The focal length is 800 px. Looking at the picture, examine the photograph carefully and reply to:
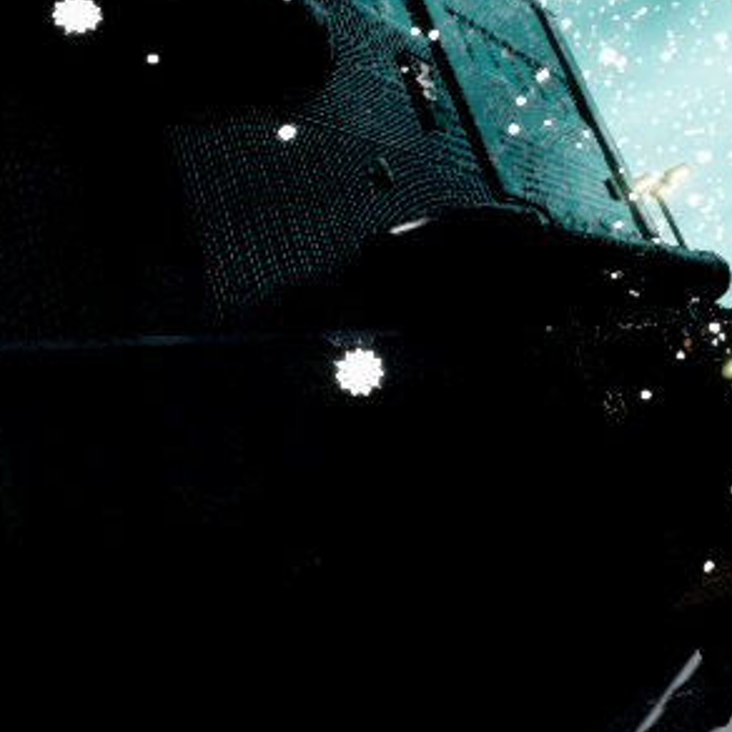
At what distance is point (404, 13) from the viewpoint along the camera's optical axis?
46.4 feet

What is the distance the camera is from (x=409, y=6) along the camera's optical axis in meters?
14.3

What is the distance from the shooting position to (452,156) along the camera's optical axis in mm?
12872

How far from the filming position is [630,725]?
10019 mm

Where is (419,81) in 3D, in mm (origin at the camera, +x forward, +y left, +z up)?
(12571, -871, 4724)

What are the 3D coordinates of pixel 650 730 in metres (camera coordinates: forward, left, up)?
(9.53, -3.22, -3.92)

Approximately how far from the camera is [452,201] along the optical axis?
40.0ft

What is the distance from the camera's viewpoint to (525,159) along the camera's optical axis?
15.5 metres

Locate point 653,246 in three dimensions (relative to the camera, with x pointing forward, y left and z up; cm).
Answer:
(1426, -536, 226)

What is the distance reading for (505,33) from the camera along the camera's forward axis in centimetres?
1802

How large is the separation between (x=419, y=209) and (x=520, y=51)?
945 cm

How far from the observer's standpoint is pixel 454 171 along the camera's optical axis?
12714 millimetres

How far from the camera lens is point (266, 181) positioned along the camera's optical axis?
8921 mm

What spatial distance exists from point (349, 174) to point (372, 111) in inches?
66.8

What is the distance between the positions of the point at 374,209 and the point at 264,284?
8.83 feet
